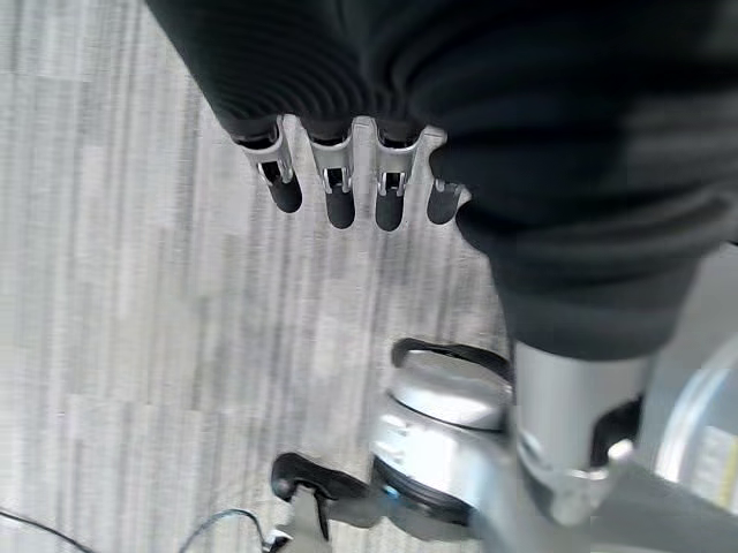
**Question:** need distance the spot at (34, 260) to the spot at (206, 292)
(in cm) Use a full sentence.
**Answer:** The direct distance between the spot at (34, 260) and the spot at (206, 292) works out to 24.5 cm.

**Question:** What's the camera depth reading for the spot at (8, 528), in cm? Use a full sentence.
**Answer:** In this image, the depth of the spot at (8, 528) is roughly 54.0 cm.

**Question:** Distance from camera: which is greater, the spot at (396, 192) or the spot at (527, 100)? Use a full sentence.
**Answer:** Between the spot at (527, 100) and the spot at (396, 192), the one that lies farther from the camera is the spot at (396, 192).

